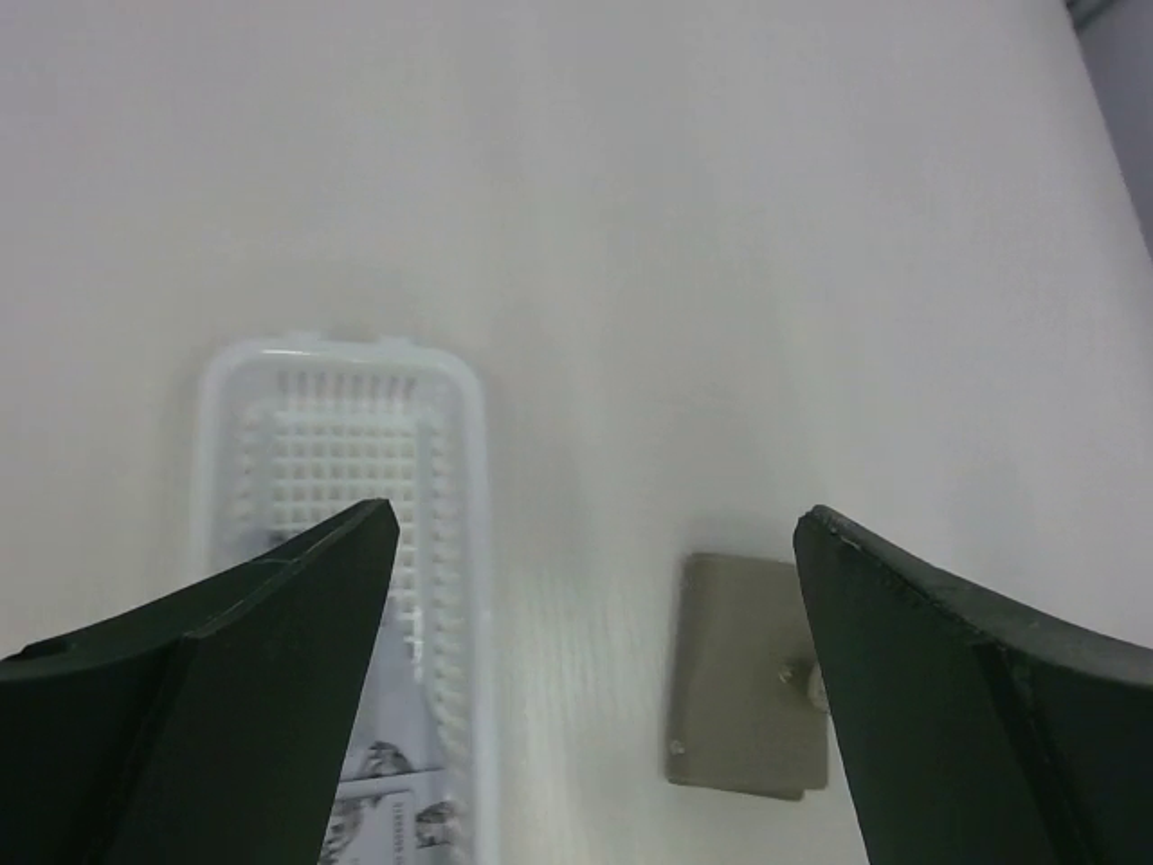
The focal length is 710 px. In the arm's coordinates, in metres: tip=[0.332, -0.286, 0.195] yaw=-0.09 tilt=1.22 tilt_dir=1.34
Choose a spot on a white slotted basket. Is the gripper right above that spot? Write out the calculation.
White slotted basket: at (314, 424)
Spot straight below the gripper: (457, 592)
Offset right in the image ≈ -0.063 m
Offset up in the image ≈ 0.072 m
Image right, in the arm's axes = (cos(yaw), sin(yaw)) = (cos(-0.09), sin(-0.09)) = (0.996, -0.090)
Image up, in the arm's axes = (-sin(yaw), cos(yaw)) = (0.090, 0.996)
Move = offset right * image right + offset up * image up = -0.063 * (0.996, -0.090) + 0.072 * (0.090, 0.996) = (-0.056, 0.077) m
New position = tip + move = (0.332, -0.286) + (-0.056, 0.077) = (0.276, -0.209) m
Length of the move = sqrt((-0.056)^2 + 0.077^2) = 0.095 m
Lined up (within 0.02 m)? 0.095 >= 0.02, so no
